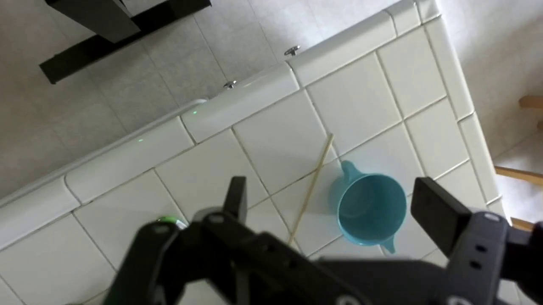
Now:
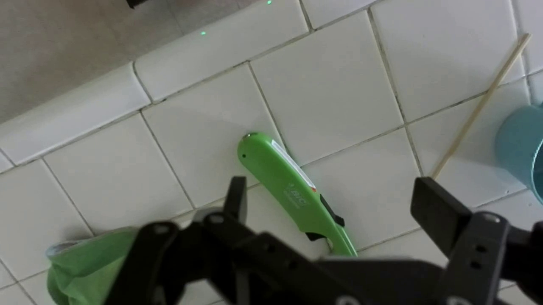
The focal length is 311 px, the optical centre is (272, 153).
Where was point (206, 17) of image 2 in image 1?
[129, 85]
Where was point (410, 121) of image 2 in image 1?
[272, 194]
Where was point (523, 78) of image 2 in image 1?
[336, 158]
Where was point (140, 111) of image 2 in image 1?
[71, 212]
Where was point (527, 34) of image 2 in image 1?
[332, 134]
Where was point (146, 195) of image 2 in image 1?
[81, 275]
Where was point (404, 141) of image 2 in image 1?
[271, 207]
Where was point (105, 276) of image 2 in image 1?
out of view
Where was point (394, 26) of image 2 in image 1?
[250, 136]
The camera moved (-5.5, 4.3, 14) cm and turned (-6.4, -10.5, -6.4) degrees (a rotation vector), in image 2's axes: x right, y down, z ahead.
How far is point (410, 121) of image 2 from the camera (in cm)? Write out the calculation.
In image 1: (272, 194)
Lens distortion: small
Corrected for the turn = (272, 194) rotated by (6.4, 10.5, 6.4) degrees = (327, 162)
Disparity in x = 327 − 410 = -83 px
Pixels from centre = 327 − 272 = 55 px
Depth = (focal length × move right − pixels from centre × move ahead) ÷ disparity = (311 × (-5.5) − 55 × 14) ÷ (-83) = (-1710.5 − 770) ÷ (-83) = -2480.5 ÷ (-83) = 29.9 cm
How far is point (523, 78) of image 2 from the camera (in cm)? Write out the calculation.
In image 1: (336, 158)
Lens distortion: small
Corrected for the turn = (336, 158) rotated by (6.4, 10.5, 6.4) degrees = (400, 133)
Disparity in x = 400 − 523 = -123 px
Pixels from centre = 400 − 272 = 128 px
Depth = (focal length × move right − pixels from centre × move ahead) ÷ disparity = (311 × (-5.5) − 128 × 14) ÷ (-123) = (-1710.5 − 1792) ÷ (-123) = -3502.5 ÷ (-123) = 28.5 cm
